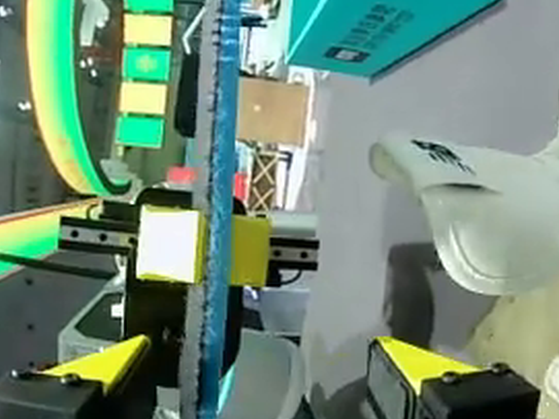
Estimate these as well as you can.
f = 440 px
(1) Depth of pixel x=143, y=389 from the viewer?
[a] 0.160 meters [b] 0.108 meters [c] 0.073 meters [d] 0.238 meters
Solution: b
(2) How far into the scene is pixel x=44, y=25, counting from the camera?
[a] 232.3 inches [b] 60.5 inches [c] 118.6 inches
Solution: a
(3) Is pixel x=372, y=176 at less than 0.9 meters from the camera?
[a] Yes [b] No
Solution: a
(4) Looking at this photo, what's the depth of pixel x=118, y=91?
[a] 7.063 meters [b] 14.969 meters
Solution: a
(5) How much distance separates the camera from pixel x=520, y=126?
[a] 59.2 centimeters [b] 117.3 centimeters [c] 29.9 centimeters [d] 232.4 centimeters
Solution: c
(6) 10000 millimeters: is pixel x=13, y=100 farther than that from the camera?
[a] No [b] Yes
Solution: a
